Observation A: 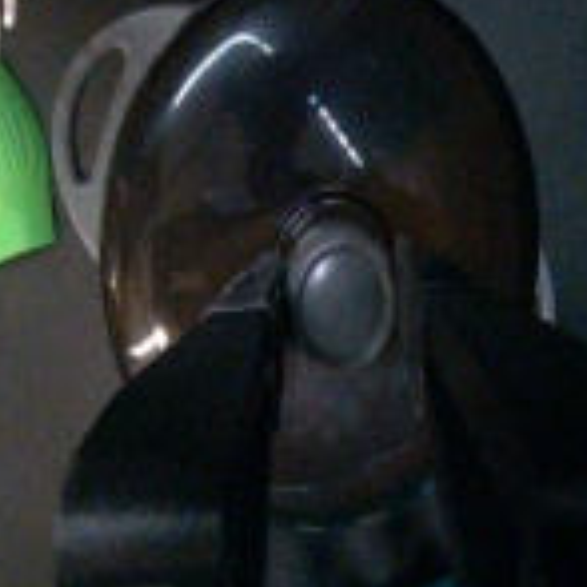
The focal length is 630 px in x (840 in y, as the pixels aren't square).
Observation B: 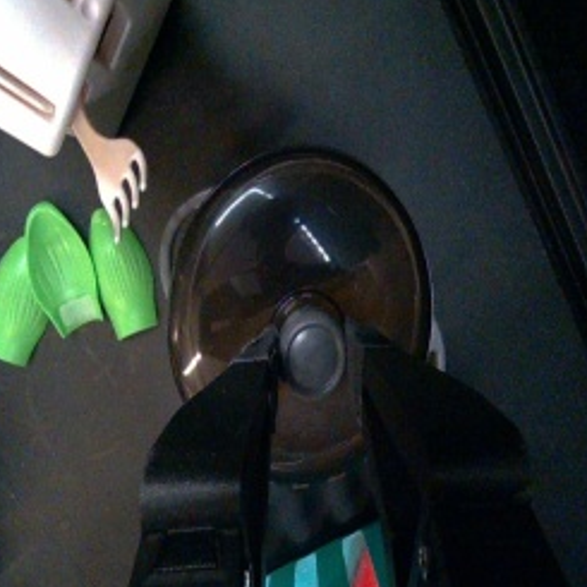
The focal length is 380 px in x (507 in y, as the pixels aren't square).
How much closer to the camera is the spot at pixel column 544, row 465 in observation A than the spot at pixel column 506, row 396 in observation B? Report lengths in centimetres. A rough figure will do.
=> 18cm
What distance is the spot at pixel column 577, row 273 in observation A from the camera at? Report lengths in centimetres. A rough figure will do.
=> 23cm
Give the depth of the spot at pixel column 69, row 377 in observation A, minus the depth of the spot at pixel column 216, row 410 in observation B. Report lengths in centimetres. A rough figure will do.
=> 14cm
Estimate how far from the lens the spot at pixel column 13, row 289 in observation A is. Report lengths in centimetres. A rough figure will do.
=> 21cm
